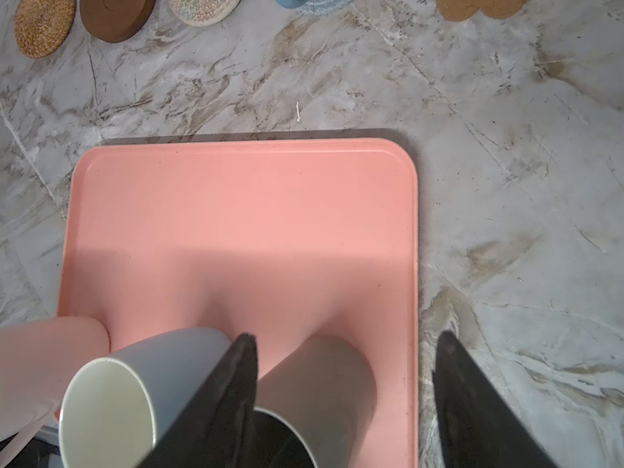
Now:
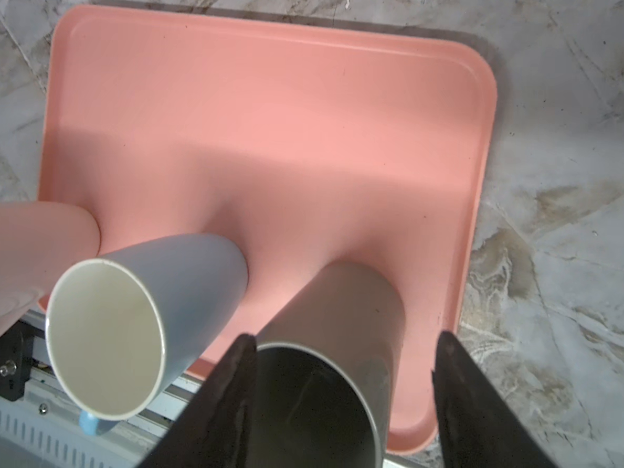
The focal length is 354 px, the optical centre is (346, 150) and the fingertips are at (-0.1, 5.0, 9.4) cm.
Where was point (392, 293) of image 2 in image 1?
[361, 360]
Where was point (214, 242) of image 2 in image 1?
[206, 333]
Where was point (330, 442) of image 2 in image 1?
out of view
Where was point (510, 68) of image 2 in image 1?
[427, 151]
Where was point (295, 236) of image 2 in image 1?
[275, 319]
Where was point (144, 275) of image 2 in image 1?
[142, 370]
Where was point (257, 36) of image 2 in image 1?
[232, 152]
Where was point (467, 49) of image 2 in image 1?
[390, 141]
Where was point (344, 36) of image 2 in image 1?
[298, 144]
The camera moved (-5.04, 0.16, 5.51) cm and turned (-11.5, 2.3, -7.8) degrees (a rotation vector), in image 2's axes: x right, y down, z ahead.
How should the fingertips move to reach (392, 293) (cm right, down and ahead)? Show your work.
Same point in image 1: (361, 360)
Lens distortion: small
With the camera's turn undone = (361, 360) rotated by (11.5, -2.3, 7.8) degrees = (325, 273)
Parallax in x = 325 − 392 = -67 px
Pixels from centre = 325 − 346 = -21 px
Depth = (focal length × move right − pixels from centre × move ahead) / parallax = (354 × (-5.04) − (-21) × 5.51) / (-67) = (-1784.16 − (-115.71)) / (-67) = -1668.45 / (-67) = 24.9 cm
Right of the camera ≈ 3.3 cm
Down from the camera ≈ 9.4 cm
From the fingertips = (right, down, depth) − fingertips = (3.3, 9.4, 24.9) − (-0.1, 5.0, 9.4) = (3.4, 4.4, 15.5) cm
Between the fingers? no
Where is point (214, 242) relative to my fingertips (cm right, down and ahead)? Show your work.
Same point in image 1: (206, 333)
Lens distortion: small
With the camera's turn undone = (206, 333) rotated by (11.5, -2.3, 7.8) degrees = (182, 233)
Parallax in x = 182 − 214 = -32 px
Pixels from centre = 182 − 346 = -164 px
Depth = (focal length × move right − pixels from centre × move ahead) / parallax = (354 × (-5.04) − (-164) × 5.51) / (-32) = (-1784.16 − (-903.64)) / (-32) = -880.52 / (-32) = 27.5 cm
Right of the camera ≈ -10.2 cm
Down from the camera ≈ 6.7 cm
From the fingertips = (right, down, depth) − fingertips = (-10.2, 6.7, 27.5) − (-0.1, 5.0, 9.4) = (-10.1, 1.7, 18.1) cm
Between the fingers? no
